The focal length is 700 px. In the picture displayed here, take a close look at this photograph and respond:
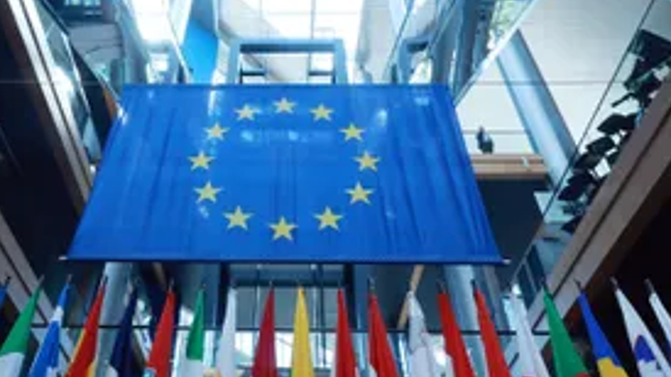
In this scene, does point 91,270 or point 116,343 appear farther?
point 91,270

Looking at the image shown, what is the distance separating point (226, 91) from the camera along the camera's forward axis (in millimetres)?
6474

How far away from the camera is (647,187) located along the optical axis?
26.1 ft

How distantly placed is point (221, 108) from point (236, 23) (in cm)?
1795

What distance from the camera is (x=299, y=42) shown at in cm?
1506

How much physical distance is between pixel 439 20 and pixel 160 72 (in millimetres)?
4547

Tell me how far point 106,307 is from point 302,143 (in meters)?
5.07

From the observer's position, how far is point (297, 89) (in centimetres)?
645

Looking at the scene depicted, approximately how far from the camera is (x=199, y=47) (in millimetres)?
21272

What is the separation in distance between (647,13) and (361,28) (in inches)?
618

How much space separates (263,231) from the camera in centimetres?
495

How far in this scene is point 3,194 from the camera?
29.6ft

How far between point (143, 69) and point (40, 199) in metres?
2.60

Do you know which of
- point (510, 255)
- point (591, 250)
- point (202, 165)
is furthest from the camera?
point (510, 255)

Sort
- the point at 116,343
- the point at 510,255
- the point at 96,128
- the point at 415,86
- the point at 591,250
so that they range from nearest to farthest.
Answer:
the point at 116,343 → the point at 415,86 → the point at 591,250 → the point at 96,128 → the point at 510,255

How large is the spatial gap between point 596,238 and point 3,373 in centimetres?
723

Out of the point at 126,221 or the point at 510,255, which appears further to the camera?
the point at 510,255

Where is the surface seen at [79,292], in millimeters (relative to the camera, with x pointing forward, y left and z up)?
(8472, 3233, -1309)

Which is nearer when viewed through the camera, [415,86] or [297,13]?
[415,86]

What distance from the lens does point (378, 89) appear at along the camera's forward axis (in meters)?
6.59

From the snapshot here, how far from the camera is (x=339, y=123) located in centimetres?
613

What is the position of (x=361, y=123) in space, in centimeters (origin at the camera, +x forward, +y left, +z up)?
(617, -20, 56)

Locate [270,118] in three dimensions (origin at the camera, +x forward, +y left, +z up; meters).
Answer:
(6.12, 0.59, 0.61)
